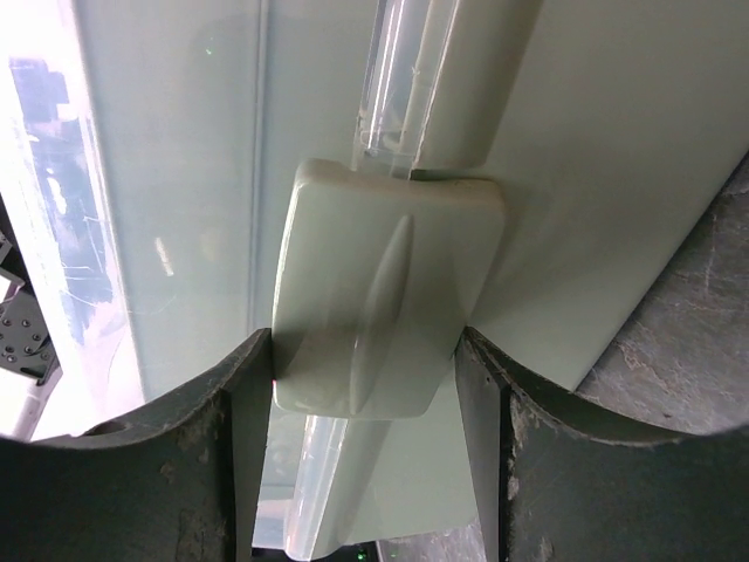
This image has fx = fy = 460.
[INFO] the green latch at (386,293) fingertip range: 2.5 centimeters
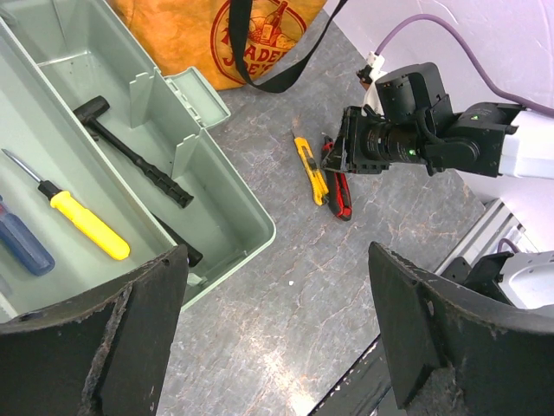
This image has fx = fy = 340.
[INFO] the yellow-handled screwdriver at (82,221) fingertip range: 23.5 centimeters
